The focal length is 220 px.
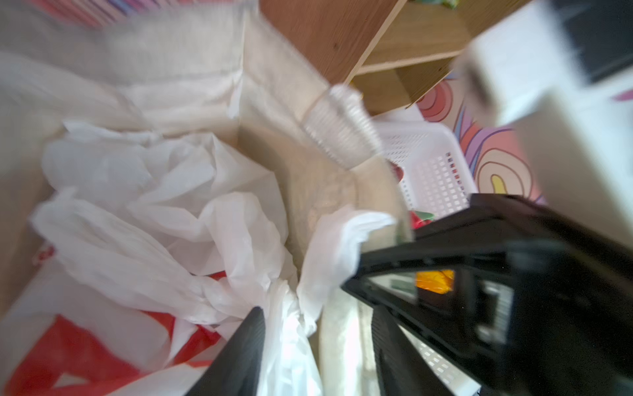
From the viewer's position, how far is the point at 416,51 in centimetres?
30.9

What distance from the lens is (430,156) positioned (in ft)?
1.38

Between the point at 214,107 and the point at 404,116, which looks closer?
the point at 214,107

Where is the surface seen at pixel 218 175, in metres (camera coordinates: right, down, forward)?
(-0.069, -0.012, 0.151)

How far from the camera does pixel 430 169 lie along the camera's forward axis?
42.5cm

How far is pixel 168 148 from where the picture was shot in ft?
0.48

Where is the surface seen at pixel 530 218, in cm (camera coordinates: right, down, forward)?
(9.0, 0.9, 9.4)

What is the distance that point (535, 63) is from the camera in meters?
0.07

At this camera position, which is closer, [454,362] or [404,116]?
[454,362]

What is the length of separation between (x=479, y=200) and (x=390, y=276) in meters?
0.06

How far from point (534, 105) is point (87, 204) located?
0.659 ft

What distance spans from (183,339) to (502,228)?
0.17 meters

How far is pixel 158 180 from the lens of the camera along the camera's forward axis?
0.14 meters

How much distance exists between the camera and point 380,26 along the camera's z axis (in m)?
0.20

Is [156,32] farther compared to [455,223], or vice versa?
[455,223]

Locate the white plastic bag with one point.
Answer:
(154, 223)

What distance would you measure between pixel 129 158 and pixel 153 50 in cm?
7.1

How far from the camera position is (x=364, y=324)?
12.3cm
